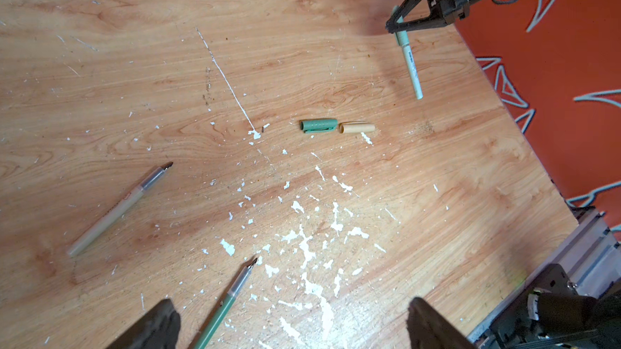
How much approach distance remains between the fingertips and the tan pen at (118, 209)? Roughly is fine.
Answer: about 5 inches
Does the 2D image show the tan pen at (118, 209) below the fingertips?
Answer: no
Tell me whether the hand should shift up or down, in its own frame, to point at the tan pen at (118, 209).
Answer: down
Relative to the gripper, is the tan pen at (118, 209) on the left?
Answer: yes
